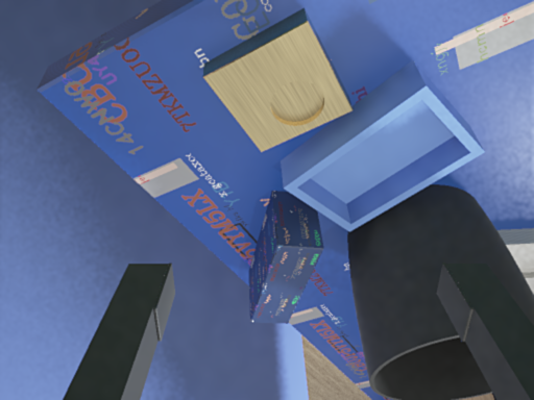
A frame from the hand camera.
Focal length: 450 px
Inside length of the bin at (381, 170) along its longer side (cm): 9.7 cm
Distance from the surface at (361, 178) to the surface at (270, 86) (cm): 11.1 cm
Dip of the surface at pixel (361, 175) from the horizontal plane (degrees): 0°
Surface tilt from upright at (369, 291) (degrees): 2°
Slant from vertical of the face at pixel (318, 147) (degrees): 0°
